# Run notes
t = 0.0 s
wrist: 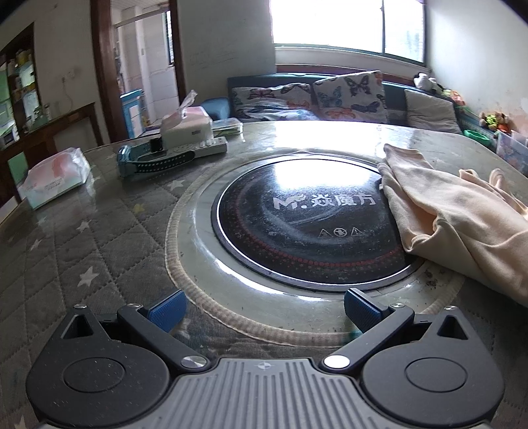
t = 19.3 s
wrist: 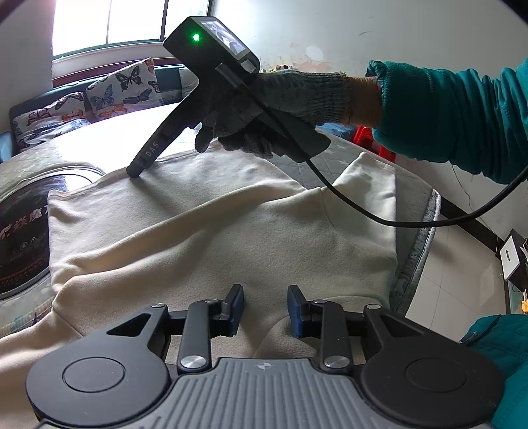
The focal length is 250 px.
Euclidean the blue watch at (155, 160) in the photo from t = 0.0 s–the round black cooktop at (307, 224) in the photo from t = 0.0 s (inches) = 9.4
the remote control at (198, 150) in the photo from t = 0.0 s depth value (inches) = 13.6
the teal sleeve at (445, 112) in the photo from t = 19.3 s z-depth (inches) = 6.6
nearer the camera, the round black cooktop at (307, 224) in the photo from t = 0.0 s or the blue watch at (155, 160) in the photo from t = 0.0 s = round black cooktop
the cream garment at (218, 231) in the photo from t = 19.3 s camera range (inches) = 8.5
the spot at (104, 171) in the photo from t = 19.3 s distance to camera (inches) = 11.2
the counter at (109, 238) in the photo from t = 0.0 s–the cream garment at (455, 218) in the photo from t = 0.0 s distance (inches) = 13.1
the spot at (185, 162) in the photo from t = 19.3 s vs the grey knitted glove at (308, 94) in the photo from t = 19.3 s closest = grey knitted glove at (308, 94) in the photo from t = 19.3 s
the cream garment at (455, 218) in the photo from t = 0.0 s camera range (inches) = 6.5
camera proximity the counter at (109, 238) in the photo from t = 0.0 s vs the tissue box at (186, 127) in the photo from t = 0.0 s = counter
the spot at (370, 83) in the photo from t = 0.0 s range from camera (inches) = 61.6
